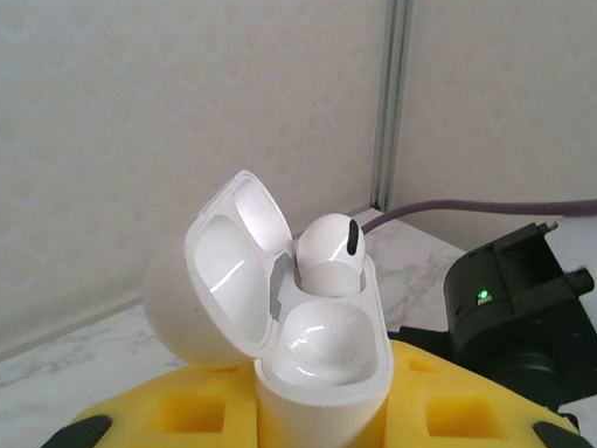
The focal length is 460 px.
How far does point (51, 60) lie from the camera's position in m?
0.499

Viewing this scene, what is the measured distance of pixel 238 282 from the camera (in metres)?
0.071

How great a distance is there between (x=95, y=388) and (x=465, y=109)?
2.293ft

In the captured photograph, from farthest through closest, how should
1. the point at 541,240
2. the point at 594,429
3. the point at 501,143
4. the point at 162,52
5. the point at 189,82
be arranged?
the point at 501,143, the point at 189,82, the point at 162,52, the point at 594,429, the point at 541,240

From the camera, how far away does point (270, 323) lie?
0.075m

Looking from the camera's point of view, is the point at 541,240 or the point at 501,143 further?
the point at 501,143

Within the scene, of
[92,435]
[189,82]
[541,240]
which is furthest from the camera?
[189,82]

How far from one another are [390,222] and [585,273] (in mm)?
690

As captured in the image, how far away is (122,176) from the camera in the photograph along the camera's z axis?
60.1 centimetres

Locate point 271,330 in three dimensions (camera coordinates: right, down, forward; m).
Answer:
(-0.004, 0.017, 0.074)

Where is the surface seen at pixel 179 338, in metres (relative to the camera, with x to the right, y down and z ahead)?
(-0.016, 0.016, 0.064)

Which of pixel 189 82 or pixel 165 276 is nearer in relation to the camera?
pixel 165 276

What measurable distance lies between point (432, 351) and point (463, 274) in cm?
4.8

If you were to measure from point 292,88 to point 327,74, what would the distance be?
0.258 ft

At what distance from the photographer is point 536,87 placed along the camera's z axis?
2.231 ft

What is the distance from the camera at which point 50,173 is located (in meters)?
0.544

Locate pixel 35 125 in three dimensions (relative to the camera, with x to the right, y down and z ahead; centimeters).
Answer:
(-29.1, -10.9, 51.4)

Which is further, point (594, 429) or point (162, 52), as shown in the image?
point (162, 52)

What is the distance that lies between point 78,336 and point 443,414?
24.28 inches

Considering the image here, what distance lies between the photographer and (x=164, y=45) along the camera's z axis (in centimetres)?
57.0

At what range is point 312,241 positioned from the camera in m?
0.097

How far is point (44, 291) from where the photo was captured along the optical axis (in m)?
0.596

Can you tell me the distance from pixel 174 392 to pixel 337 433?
0.026 meters
